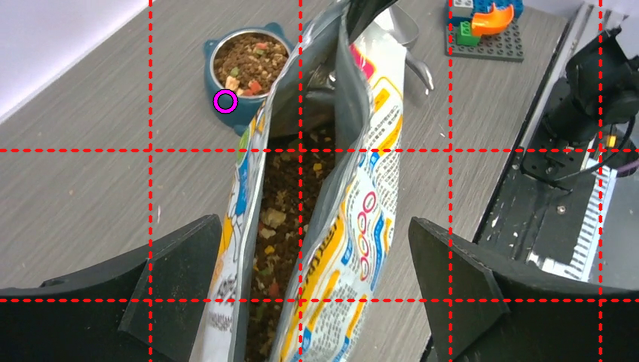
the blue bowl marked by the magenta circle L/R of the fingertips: left
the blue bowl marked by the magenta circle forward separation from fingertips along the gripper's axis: 29.9cm
